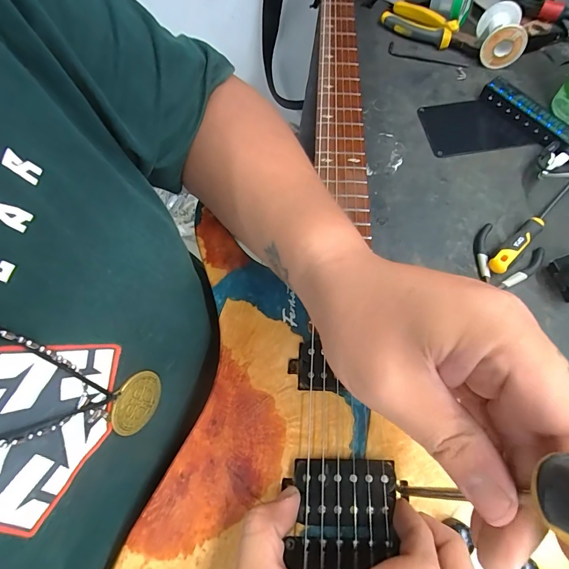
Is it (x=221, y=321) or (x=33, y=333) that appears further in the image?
(x=221, y=321)

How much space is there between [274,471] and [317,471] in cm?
3.2

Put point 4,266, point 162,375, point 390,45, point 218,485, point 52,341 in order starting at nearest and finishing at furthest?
point 4,266, point 52,341, point 218,485, point 162,375, point 390,45

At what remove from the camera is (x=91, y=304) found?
20.5cm

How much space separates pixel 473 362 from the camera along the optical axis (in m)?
0.12

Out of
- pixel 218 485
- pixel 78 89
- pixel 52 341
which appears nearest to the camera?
pixel 52 341

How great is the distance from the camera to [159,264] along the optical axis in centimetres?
25.3

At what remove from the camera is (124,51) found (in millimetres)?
232

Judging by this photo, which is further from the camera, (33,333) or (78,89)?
(78,89)

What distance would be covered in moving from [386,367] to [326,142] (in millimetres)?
290

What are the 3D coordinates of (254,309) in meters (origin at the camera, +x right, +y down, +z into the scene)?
(-0.023, 0.021, 0.299)

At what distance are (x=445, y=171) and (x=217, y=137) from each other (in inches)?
10.53

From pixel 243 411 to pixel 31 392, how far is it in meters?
0.13

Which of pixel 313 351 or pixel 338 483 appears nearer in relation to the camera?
pixel 338 483

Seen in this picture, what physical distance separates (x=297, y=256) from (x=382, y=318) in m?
0.07

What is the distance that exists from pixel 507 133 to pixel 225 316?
0.40m

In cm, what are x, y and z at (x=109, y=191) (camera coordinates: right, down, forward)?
(-10.6, -5.7, 22.5)

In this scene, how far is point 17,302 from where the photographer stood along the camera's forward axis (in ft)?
0.56

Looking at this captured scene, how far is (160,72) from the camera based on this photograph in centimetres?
24.9

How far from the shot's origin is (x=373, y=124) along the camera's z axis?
430 millimetres

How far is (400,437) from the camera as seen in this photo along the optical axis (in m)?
0.25

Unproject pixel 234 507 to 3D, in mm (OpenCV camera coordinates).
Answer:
(-32, 150, 241)

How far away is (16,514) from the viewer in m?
0.19
